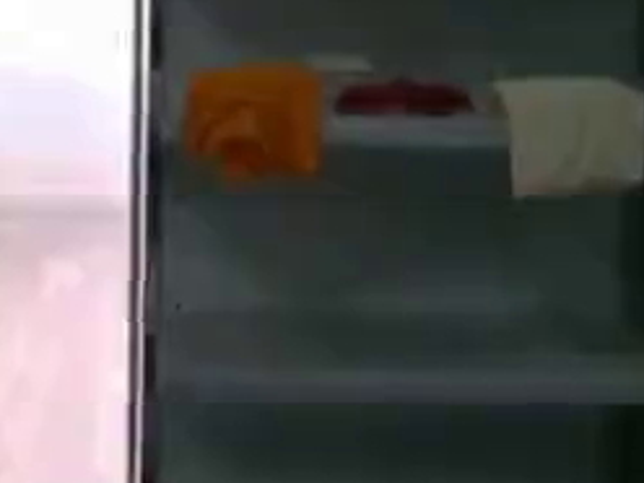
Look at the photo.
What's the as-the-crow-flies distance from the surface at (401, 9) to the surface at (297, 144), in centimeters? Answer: 54.2 centimeters
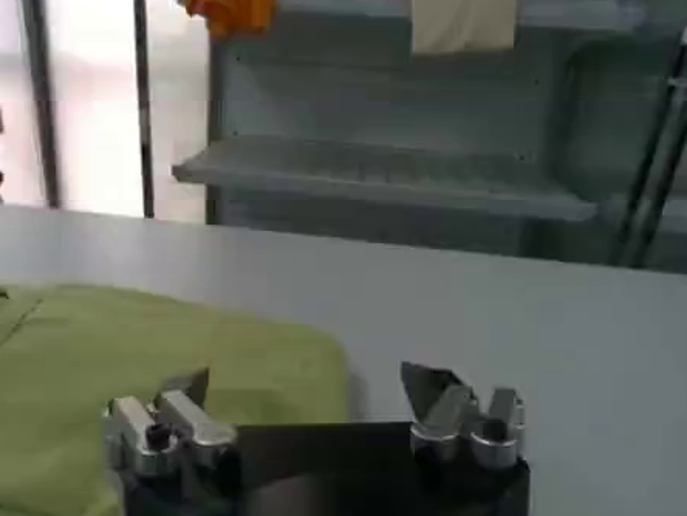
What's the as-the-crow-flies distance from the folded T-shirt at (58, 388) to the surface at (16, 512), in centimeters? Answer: 6.6 centimeters
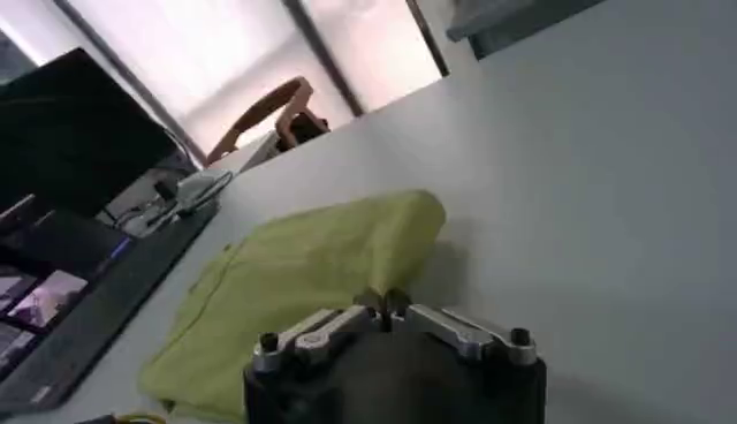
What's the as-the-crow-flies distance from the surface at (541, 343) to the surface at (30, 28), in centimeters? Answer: 313.4 centimeters
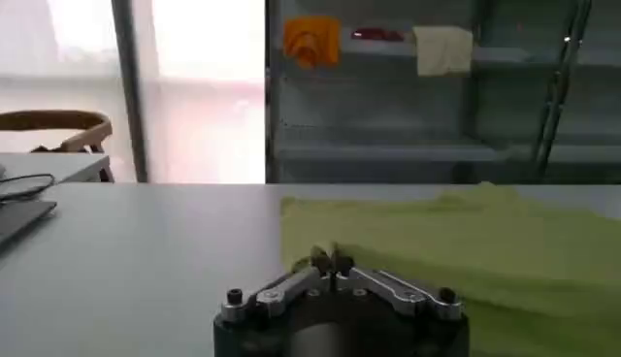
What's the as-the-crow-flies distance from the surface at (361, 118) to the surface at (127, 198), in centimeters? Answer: 114.9 centimeters
